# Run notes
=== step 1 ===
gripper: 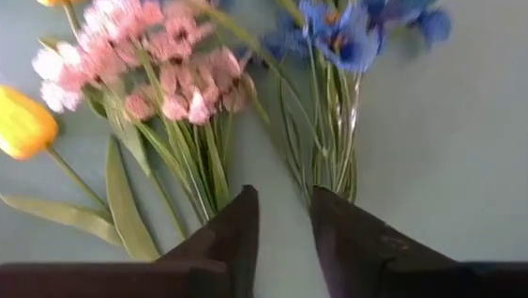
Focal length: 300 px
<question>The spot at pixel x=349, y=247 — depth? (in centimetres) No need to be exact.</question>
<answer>7 cm.</answer>
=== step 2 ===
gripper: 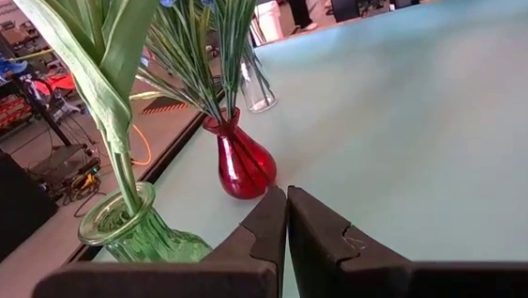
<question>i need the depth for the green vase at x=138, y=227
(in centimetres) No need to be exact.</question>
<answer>18 cm.</answer>
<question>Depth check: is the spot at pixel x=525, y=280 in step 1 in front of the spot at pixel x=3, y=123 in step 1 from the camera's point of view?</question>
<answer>Yes.</answer>
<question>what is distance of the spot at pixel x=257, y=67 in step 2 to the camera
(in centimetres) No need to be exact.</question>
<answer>52 cm.</answer>
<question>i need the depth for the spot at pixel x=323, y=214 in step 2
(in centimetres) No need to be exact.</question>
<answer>8 cm.</answer>
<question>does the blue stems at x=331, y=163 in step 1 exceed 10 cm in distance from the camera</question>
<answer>Yes.</answer>
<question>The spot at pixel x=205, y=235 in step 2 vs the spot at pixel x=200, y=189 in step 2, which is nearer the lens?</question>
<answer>The spot at pixel x=205, y=235 in step 2.</answer>
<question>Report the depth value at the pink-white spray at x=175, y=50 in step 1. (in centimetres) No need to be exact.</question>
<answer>16 cm.</answer>
